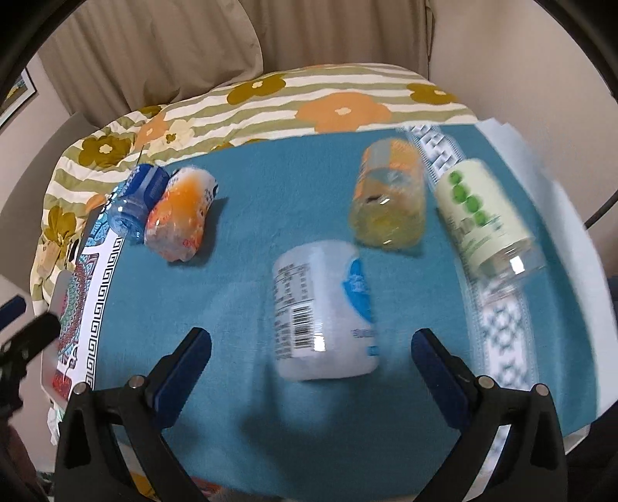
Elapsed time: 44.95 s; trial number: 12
> how far away is the point at column 129, row 167 from the blue label at column 358, row 291
(Unit: mm) Number only.
1047
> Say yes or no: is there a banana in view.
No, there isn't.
> So how far away from us is the point at column 408, row 300 in this picture, in mm? Number only.
170
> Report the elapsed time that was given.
The elapsed time is 44.95 s.
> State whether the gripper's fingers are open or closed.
Open.
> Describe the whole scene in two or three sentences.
Several bottle-like containers rest on a blue surface with patterned borders, with a white one near the middle between two dark gripper fingers. Behind them is a striped cloth with large flowers, and beige fabric hangs at the back.
> Judge whether the blue label at column 358, row 291 lies more than 350 millimeters away from the camera. Reply YES or NO.
NO
